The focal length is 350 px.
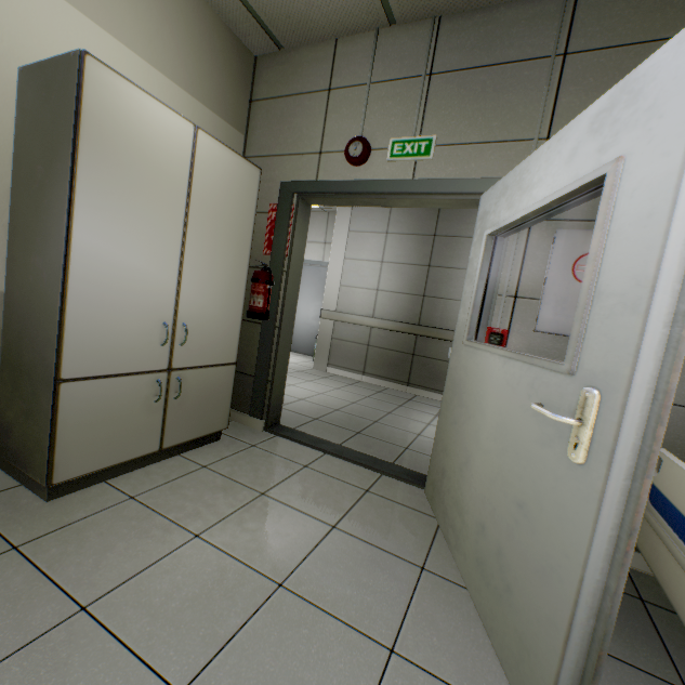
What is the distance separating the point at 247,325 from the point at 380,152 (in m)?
1.82

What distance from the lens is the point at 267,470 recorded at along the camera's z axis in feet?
7.99

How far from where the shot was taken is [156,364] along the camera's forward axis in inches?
82.6

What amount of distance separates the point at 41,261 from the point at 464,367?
89.6 inches

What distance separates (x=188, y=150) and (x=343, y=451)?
2.39 meters

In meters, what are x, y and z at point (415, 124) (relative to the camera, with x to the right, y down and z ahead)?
(0.52, -1.55, 2.48)

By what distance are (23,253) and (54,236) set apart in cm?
30

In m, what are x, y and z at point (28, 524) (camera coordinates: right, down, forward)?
(-1.44, 0.83, 1.58)

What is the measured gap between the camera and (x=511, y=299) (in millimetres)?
2245

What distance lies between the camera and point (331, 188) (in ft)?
9.10

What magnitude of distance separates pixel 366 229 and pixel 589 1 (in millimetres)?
4170

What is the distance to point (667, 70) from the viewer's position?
0.94m

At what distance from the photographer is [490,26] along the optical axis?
2271 mm

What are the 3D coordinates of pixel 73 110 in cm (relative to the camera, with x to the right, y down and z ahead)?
(-120, -103, 155)

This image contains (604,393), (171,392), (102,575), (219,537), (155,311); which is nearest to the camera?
(604,393)

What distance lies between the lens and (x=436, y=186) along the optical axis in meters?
2.42

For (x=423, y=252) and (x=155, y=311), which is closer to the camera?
(x=155, y=311)

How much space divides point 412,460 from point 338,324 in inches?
145

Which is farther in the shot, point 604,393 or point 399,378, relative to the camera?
point 399,378

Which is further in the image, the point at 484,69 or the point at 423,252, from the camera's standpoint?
the point at 423,252

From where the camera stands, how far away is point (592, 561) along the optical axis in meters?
0.93

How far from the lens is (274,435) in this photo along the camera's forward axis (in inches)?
121

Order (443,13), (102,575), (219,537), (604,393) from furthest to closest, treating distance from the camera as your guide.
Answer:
(443,13), (219,537), (102,575), (604,393)
